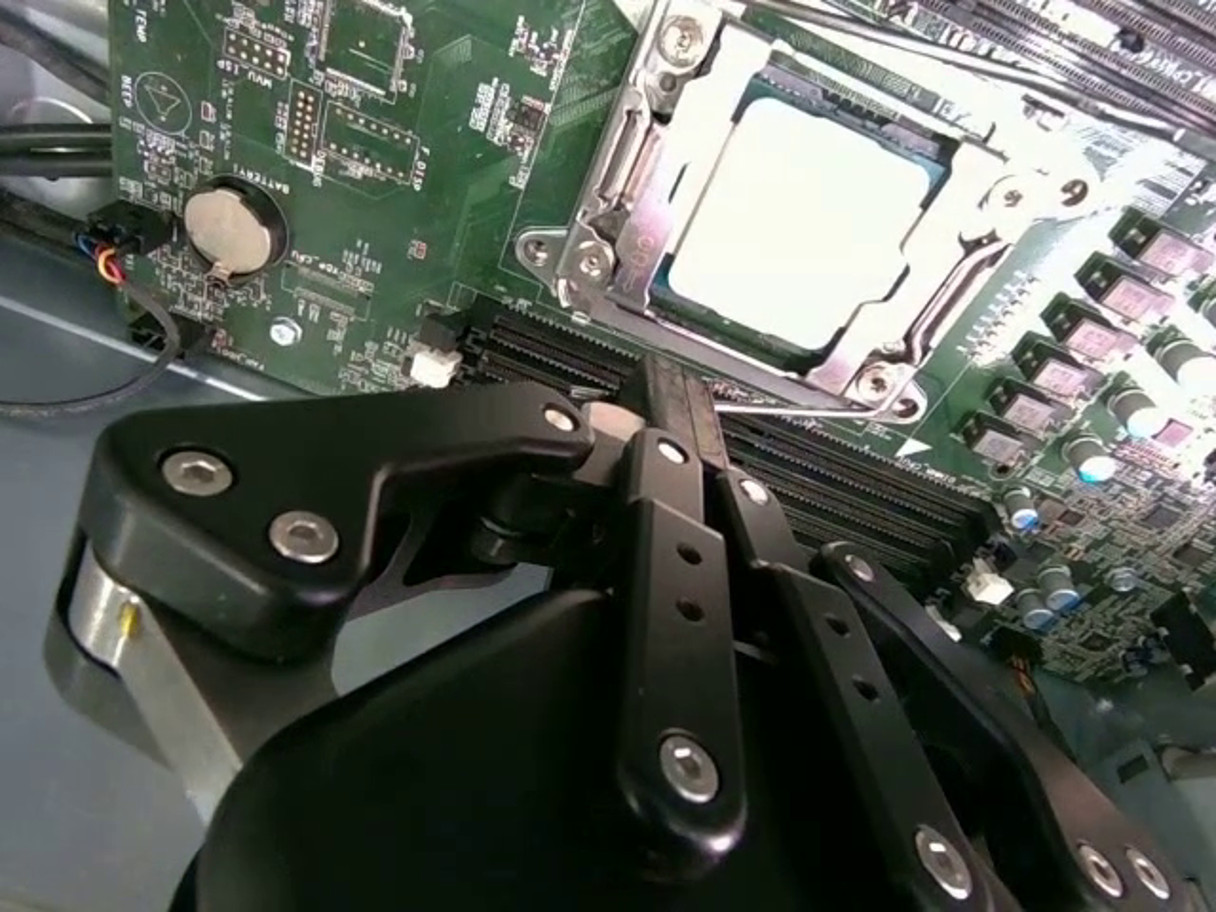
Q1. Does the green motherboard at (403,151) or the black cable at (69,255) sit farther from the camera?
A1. black cable

